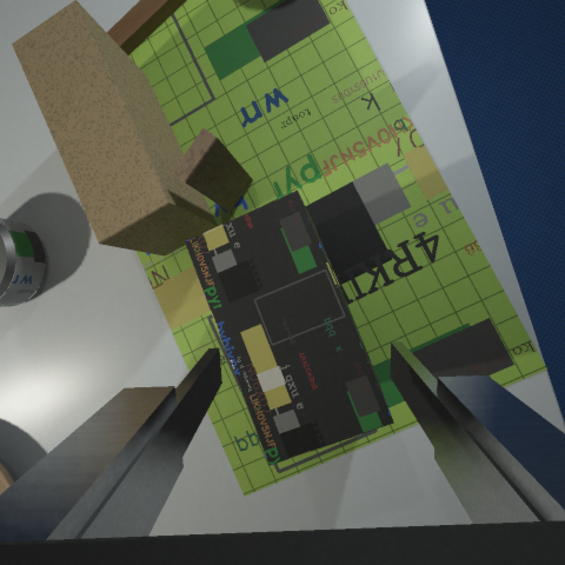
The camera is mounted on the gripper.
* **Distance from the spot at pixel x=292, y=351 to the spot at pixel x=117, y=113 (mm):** 198
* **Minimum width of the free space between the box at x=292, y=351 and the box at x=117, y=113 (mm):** 37
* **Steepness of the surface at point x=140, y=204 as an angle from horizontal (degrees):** 0
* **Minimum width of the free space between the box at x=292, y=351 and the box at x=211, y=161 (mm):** 44
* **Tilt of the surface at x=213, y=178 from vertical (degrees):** 0
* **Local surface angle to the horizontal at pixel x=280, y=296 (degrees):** 0
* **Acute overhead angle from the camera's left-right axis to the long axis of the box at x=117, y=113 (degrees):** 64
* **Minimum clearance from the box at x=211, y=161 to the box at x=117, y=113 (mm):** 10
